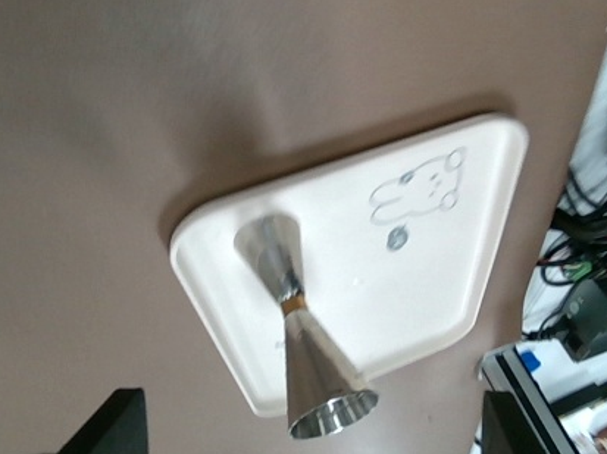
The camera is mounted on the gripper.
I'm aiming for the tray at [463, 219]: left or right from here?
Right

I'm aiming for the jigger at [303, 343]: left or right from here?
Left

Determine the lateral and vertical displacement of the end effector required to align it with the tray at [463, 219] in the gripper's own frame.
Right by 9.2 centimeters, up by 3.3 centimeters

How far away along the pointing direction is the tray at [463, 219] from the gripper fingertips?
25.2 centimeters

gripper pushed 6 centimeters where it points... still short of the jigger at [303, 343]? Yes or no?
Yes

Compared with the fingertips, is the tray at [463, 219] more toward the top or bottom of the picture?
Top

